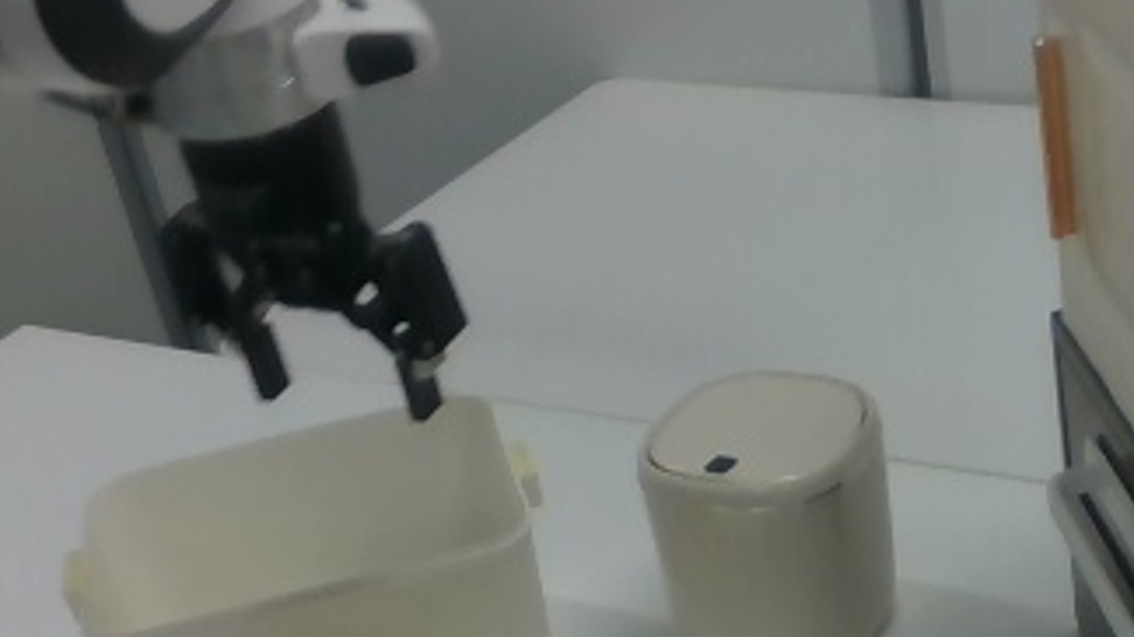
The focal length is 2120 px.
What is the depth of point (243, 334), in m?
1.07
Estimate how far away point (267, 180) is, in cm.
97.3
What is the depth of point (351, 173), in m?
1.01
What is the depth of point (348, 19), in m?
0.96
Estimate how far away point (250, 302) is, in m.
1.05
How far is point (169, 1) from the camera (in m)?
0.85
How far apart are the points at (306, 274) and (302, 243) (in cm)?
1.5
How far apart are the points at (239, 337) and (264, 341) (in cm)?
1.8
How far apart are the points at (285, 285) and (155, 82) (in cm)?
12.6
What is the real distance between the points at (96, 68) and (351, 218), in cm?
18.2
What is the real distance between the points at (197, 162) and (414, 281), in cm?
11.0
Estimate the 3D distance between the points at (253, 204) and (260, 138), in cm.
3.2
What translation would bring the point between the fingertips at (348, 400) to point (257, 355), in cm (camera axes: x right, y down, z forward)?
-4.5, -2.3, -0.5
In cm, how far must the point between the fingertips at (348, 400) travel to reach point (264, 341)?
5.3
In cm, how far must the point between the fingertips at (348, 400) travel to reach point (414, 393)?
5.3
